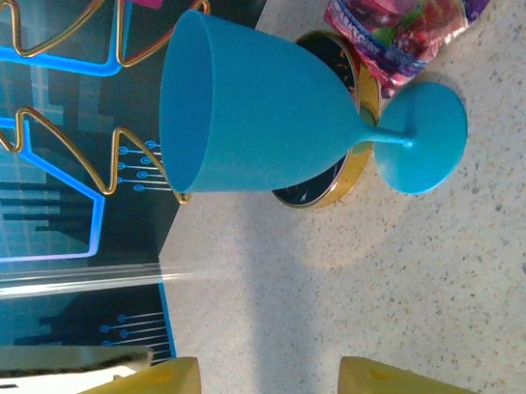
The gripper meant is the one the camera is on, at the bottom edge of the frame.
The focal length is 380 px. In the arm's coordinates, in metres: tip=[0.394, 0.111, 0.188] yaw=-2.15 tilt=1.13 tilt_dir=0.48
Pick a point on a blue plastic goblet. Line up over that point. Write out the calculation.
Blue plastic goblet: pixel (252, 111)
Spot straight below the gripper: right of the picture
Offset right in the picture: about -0.056 m
Offset up in the picture: about 0.085 m
Picture right, in the arm's axes = (cos(yaw), sin(yaw)) = (cos(-2.15), sin(-2.15)) = (-0.547, -0.837)
Picture up, in the arm's axes = (-sin(yaw), cos(yaw)) = (0.837, -0.547)
Move = offset right * picture right + offset up * picture up = -0.056 * (-0.547, -0.837) + 0.085 * (0.837, -0.547) = (0.102, 0.000) m
Target = tip + move = (0.394, 0.111) + (0.102, 0.000) = (0.496, 0.111) m
Distance to move = sqrt(0.102^2 + 0.000^2) = 0.102 m
Lined up before the move (within 0.02 m)? 0.102 >= 0.02, so no
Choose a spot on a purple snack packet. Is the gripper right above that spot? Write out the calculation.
Purple snack packet: pixel (397, 34)
Spot straight below the gripper: right of the picture
Offset right in the picture: about -0.094 m
Offset up in the picture: about 0.166 m
Picture right, in the arm's axes = (cos(yaw), sin(yaw)) = (cos(-2.15), sin(-2.15)) = (-0.547, -0.837)
Picture up, in the arm's axes = (-sin(yaw), cos(yaw)) = (0.837, -0.547)
Move = offset right * picture right + offset up * picture up = -0.094 * (-0.547, -0.837) + 0.166 * (0.837, -0.547) = (0.190, -0.012) m
Target = tip + move = (0.394, 0.111) + (0.190, -0.012) = (0.584, 0.099) m
Distance to move = sqrt(0.190^2 + (-0.012)^2) = 0.190 m
Lined up (within 0.02 m)? 0.190 >= 0.02, so no
